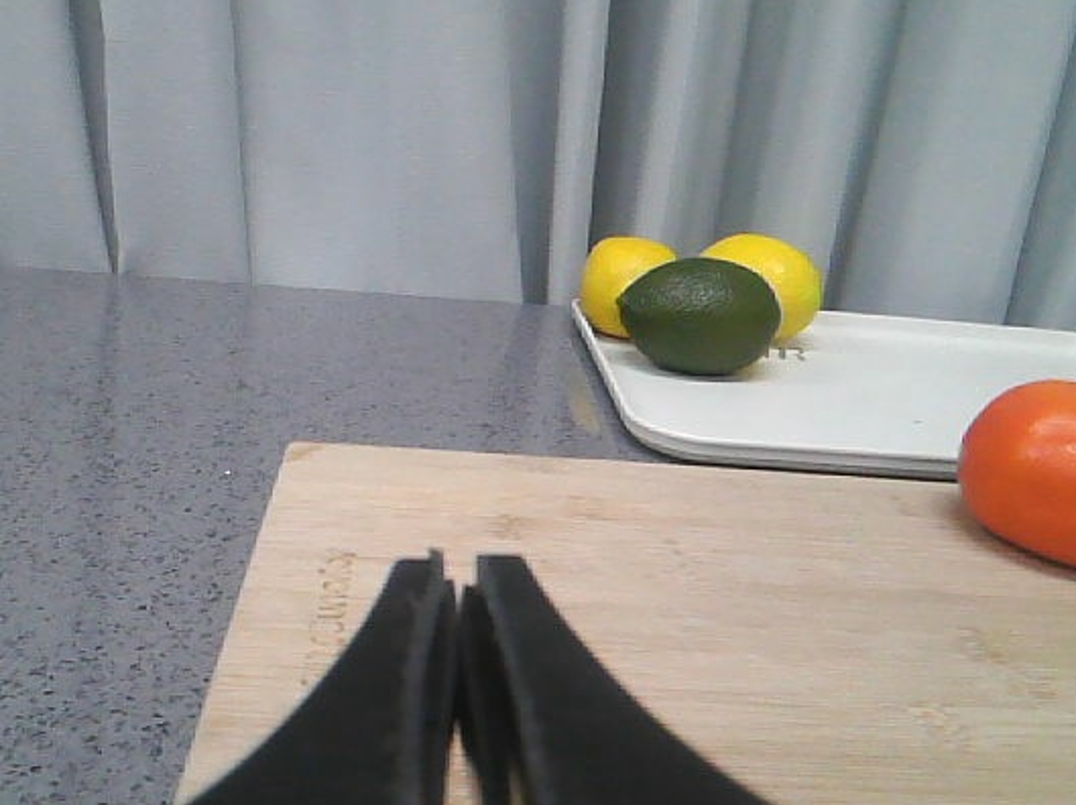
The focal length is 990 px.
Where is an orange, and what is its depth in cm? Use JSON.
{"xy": [1040, 472], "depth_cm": 32.8}
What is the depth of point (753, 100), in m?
0.712
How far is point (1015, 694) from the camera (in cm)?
27.0
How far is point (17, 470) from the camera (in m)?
0.384
